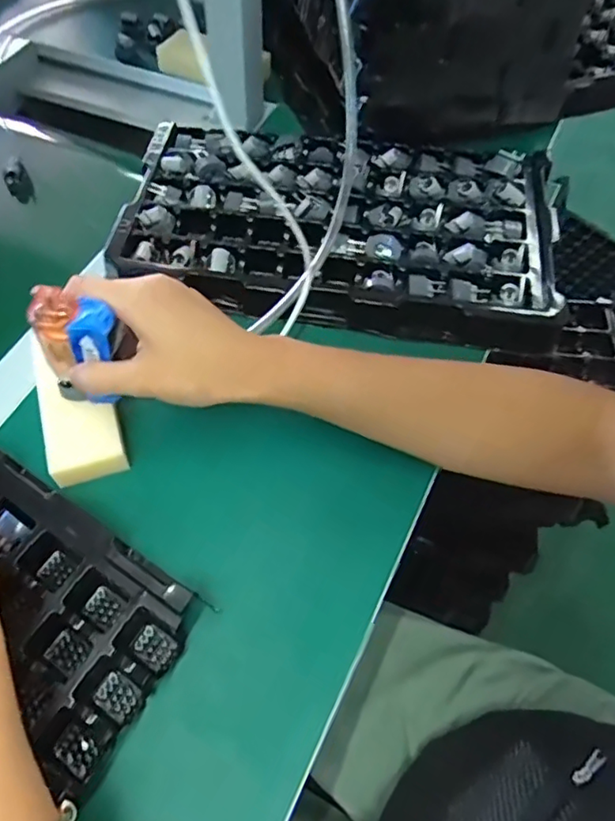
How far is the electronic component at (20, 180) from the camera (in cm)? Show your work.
Edges: (8, 162), (29, 202)
Actual span ~ 4.6 cm
Apparent span = sqrt((29 - 8)**2 + (202 - 162)**2) = 45 px
Focal length ~ 570 px
Depth = focal length * actual span / apparent span = 570 * 4.6 / 45 = 58.3 cm
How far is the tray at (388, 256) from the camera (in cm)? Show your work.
Edges: (116, 220), (553, 256)
Actual span ~ 38.2 cm
Apparent span = sqrt((553 - 116)**2 + (256 - 220)**2) = 438 px
Depth = focal length * actual span / apparent span = 570 * 38.2 / 438 = 49.7 cm
